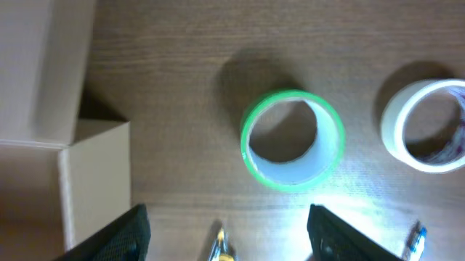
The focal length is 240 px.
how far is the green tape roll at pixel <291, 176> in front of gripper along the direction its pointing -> 0.117 meters
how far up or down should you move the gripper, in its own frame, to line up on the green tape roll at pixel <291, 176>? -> down: 0.065 meters
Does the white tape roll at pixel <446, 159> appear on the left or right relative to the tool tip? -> right
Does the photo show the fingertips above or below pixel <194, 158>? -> below
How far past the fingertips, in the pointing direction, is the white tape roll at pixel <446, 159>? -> 0.134 meters
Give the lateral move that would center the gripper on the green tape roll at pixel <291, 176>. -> right: 0.058 meters
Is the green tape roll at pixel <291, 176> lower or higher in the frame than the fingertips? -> higher
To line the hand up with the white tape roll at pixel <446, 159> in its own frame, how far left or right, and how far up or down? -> right: 0.220 meters, then down: 0.056 meters
